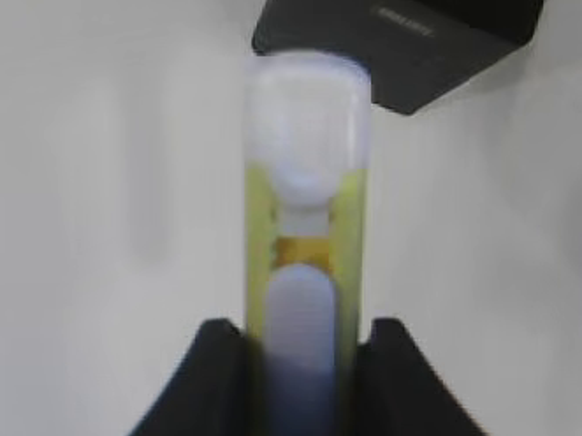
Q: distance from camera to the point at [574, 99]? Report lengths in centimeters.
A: The point at [574, 99] sits about 36.4 cm away.
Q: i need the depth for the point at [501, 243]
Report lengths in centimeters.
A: Looks like 35.3 cm.
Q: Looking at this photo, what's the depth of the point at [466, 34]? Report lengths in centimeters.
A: Looks like 25.5 cm.
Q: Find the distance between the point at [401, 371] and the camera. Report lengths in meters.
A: Around 0.101 m.
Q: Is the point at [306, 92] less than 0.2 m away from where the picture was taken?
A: yes
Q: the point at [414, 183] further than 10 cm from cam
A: yes
